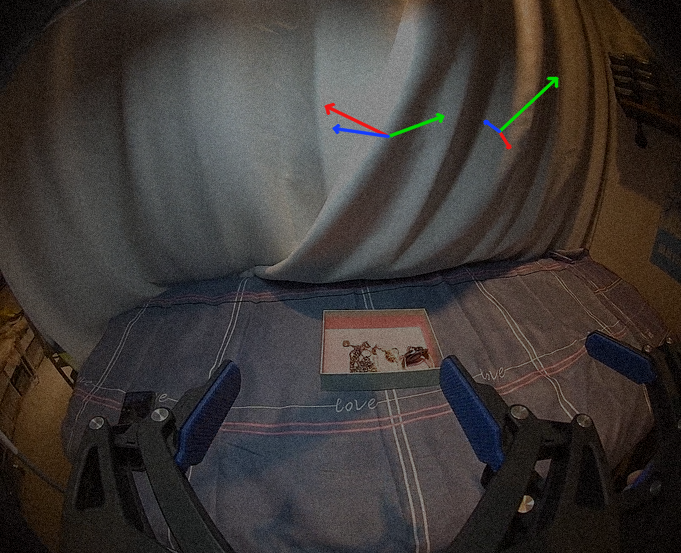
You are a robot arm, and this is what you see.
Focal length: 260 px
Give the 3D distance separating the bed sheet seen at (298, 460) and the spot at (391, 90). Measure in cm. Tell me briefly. ~50.1 cm
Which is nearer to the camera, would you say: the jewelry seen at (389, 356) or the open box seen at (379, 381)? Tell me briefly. The open box, I think.
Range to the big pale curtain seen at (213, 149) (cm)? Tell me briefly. The depth is 37.2 cm.
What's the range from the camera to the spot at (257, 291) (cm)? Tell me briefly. Depth: 62.8 cm.
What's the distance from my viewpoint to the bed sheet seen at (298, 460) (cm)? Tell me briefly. 28.8 cm from the camera.
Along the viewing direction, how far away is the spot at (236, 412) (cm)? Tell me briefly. The depth is 35.3 cm.
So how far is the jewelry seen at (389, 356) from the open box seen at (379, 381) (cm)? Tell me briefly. Roughly 7.8 cm in a straight line.
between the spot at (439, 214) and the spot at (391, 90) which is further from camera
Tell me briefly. The spot at (439, 214) is the more distant one.
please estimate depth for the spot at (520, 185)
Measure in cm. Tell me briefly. Depth: 47.7 cm.
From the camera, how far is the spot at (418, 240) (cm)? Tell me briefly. Estimated at 51.0 cm.
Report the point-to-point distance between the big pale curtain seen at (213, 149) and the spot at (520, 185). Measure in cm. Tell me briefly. 65.8 cm or so.
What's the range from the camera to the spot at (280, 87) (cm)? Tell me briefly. About 36.9 cm from the camera.
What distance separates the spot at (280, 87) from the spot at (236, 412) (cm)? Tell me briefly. About 56.6 cm, straight-line.
